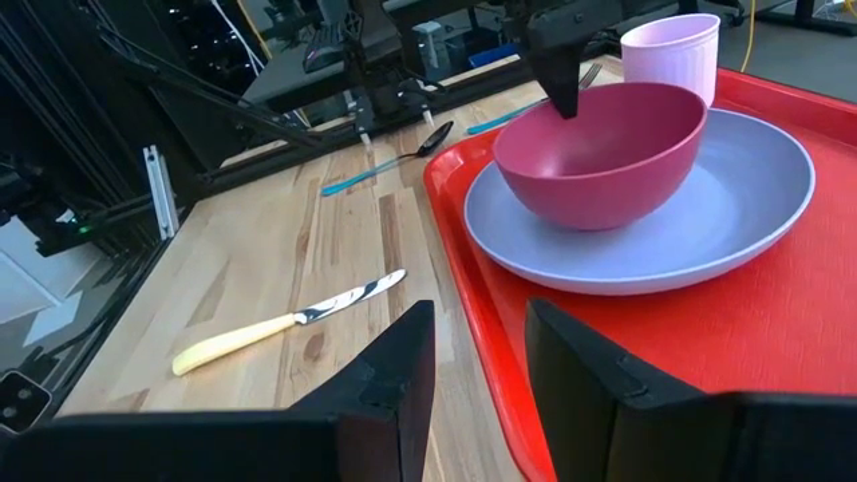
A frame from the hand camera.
How far ahead of your fingertips is the plate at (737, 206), counting only the way the gripper faces?
The remaining forward travel before the fingers are even with the plate is 21.7 cm.

How far ahead of your fingertips is the pale pink plastic mug at (671, 46), counting only the way the gripper faces?
The remaining forward travel before the fingers are even with the pale pink plastic mug at (671, 46) is 33.8 cm.

Could you work out how far sideways the hand needs to shift to line up with the plate?
The left/right gap between the gripper fingers and the plate measures 21.5 cm right.

